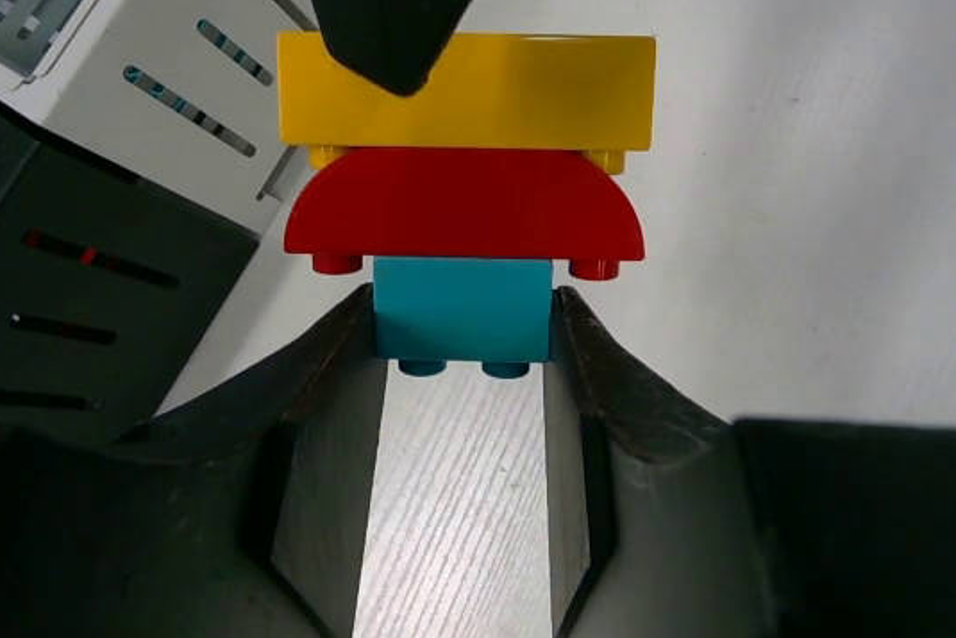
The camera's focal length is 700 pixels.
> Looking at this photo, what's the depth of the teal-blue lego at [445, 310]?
Approx. 124 mm.
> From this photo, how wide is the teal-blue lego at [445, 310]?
Approx. 18 mm.
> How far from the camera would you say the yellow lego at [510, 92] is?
Approx. 115 mm.
